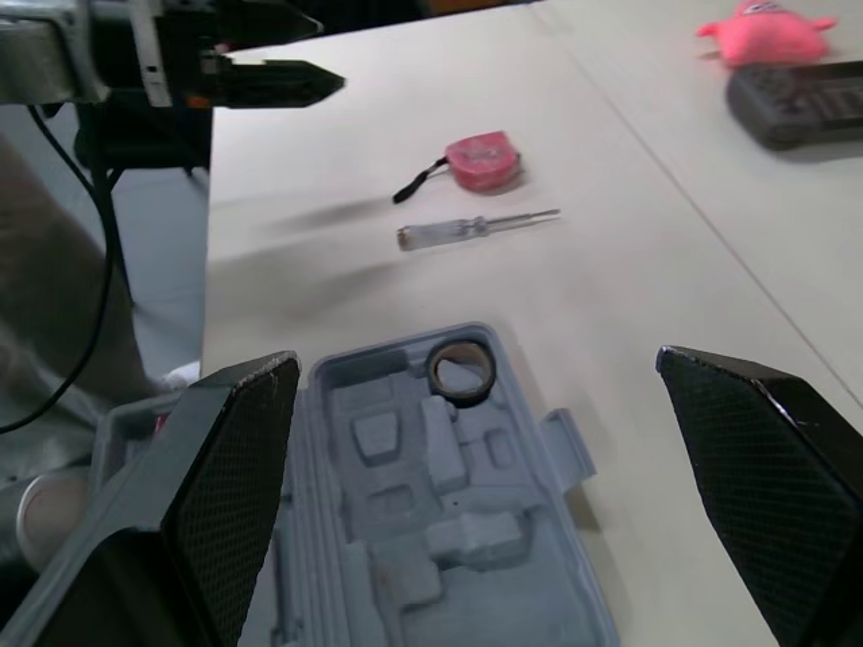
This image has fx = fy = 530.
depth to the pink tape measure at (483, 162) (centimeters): 45.2
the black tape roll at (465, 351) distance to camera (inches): 13.3
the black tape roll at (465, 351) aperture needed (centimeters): 4.2
